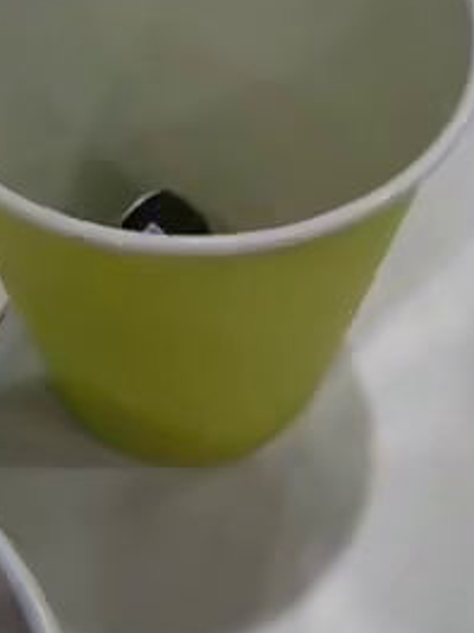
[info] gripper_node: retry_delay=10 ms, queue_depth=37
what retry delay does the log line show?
the retry delay is 10 ms.

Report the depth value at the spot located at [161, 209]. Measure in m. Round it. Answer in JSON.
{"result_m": 0.50}

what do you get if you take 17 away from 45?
it's 28

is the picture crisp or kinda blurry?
kinda blurry

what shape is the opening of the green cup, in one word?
round

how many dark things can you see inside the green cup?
just one

